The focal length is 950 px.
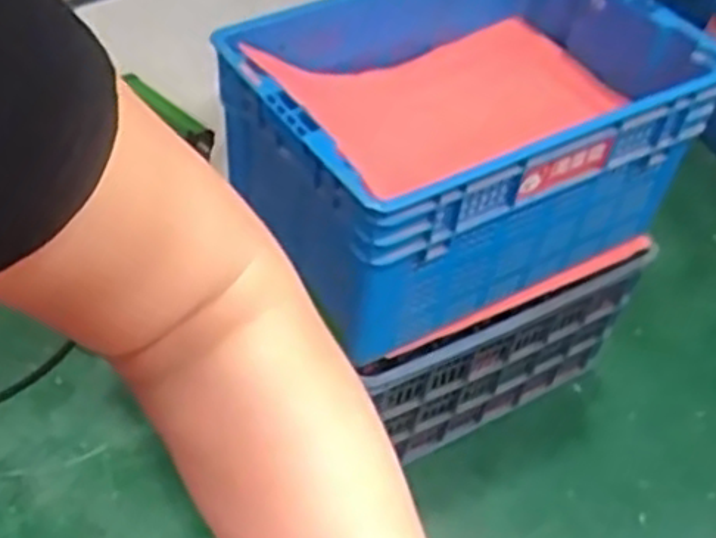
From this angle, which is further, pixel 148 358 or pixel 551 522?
pixel 551 522

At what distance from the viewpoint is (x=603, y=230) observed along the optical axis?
1.35m

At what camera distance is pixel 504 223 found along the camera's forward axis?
116.5 centimetres

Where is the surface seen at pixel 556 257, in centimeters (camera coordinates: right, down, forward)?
(26.5, -1.6, 130.8)

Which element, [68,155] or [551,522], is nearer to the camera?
[68,155]

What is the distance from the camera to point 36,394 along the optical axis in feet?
4.79

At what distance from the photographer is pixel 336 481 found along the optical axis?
1.010ft

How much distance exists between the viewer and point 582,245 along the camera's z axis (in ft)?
4.45

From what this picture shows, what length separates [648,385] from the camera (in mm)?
1596

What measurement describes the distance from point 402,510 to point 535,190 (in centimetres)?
86.2

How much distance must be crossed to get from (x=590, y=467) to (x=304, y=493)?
1.27 meters

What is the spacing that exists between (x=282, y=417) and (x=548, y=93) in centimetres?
105.5

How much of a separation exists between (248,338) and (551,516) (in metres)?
1.22

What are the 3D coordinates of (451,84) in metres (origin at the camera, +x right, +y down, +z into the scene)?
(0.121, -0.240, 1.259)

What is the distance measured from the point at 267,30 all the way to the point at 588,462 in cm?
81.1

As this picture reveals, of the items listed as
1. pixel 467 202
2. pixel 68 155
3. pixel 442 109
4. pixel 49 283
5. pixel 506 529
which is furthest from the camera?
pixel 506 529

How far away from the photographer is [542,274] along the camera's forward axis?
51.88 inches

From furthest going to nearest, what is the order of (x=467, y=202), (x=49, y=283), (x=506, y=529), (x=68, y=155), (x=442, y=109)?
(x=506, y=529)
(x=442, y=109)
(x=467, y=202)
(x=49, y=283)
(x=68, y=155)

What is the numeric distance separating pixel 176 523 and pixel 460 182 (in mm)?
702

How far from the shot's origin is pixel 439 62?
4.208 feet

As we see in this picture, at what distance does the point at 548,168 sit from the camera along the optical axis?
3.692 feet

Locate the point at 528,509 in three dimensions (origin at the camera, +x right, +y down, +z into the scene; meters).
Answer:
(0.254, 0.361, 1.452)

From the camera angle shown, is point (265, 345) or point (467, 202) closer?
point (265, 345)
